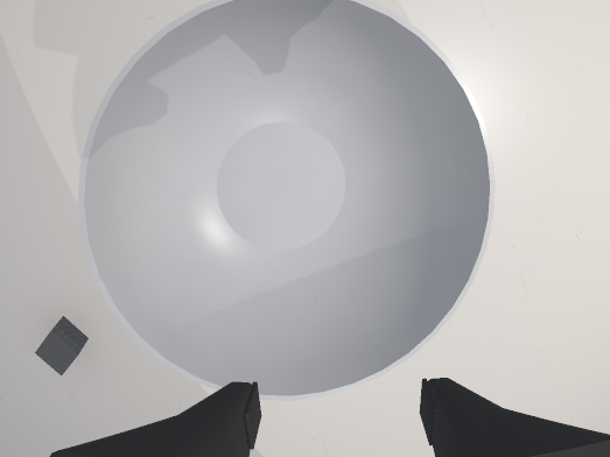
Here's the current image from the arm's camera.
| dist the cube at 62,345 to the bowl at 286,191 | 16.8 centimetres |
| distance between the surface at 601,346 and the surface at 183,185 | 38.7 centimetres |
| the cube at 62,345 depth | 22.8 centimetres |
